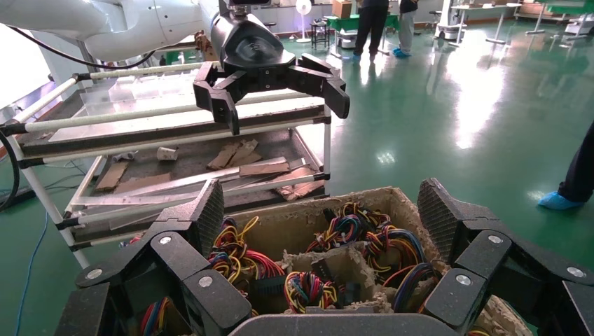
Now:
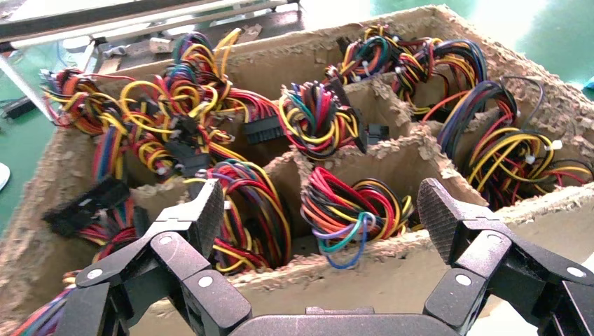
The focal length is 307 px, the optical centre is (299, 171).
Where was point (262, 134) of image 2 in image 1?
[268, 289]
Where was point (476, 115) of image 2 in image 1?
[419, 283]
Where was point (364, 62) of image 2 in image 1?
[342, 233]
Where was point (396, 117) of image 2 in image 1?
[364, 280]
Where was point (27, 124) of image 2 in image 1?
[17, 214]
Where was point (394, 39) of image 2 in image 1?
[364, 212]
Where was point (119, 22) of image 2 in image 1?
[140, 145]
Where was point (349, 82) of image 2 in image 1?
[331, 247]
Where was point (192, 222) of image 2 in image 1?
on the gripper
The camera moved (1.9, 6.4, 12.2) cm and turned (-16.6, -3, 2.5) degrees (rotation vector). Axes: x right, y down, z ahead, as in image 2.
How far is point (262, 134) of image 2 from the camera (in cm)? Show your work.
In image 1: (268, 289)
Lens distortion: small
Without the rotation = (268, 289) rotated by (16.6, 3, -2.5) degrees = (289, 195)
Shift in y = 195 - 134 = 61 px
Pixels from centre = 195 - 171 = 24 px
Depth = (focal length × move down - pixels from centre × move ahead) / shift = (307 × 6.4 - 24 × 12.2) / 61 = (1964.8 - 292.8) / 61 = 1672 / 61 = 27.4 cm
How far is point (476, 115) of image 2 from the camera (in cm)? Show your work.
In image 1: (419, 283)
Lens distortion: small
Without the rotation = (419, 283) rotated by (16.6, 3, -2.5) degrees = (433, 185)
Shift in y = 185 - 115 = 70 px
Pixels from centre = 185 - 171 = 14 px
Depth = (focal length × move down - pixels from centre × move ahead) / shift = (307 × 6.4 - 14 × 12.2) / 70 = (1964.8 - 170.8) / 70 = 1794 / 70 = 25.6 cm
